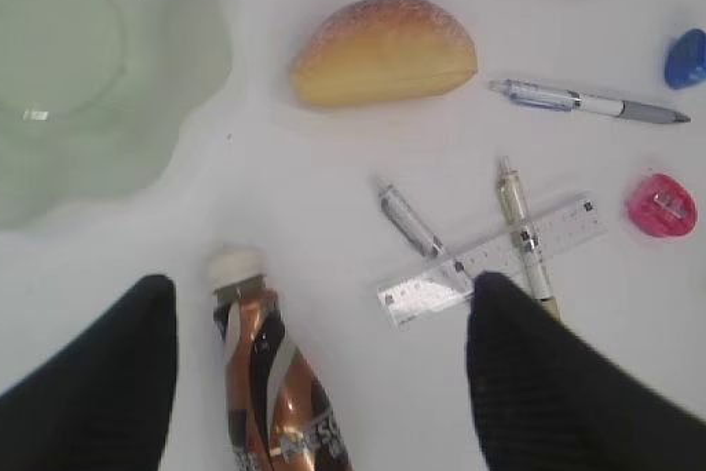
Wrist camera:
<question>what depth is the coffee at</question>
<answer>Looks like 0.347 m.</answer>
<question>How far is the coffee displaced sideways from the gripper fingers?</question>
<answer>Just about 0.017 m left.</answer>
